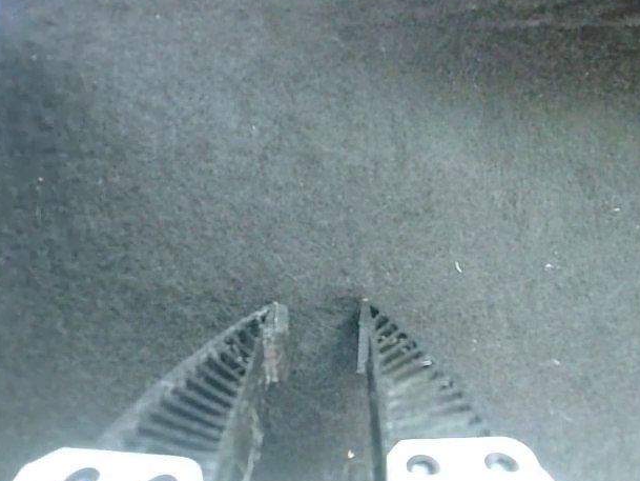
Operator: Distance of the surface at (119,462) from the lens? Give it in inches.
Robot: ~3.1 inches
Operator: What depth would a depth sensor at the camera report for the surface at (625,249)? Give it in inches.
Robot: ~6.0 inches
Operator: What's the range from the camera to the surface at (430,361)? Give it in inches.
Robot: ~4.3 inches
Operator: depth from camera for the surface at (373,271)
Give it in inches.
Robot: ~5.7 inches
